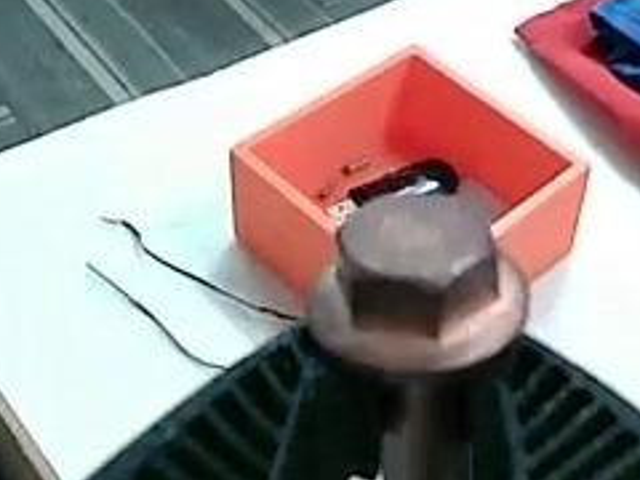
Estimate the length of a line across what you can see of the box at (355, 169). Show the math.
Physical size ≈ 13.1 cm
Edges: (234, 177), (575, 157)
Size in pixels = √((575 − 234)² + (177 − 157)²) = 342 px
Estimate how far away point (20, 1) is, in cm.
156.3
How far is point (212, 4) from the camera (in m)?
1.60
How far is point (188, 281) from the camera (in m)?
0.47
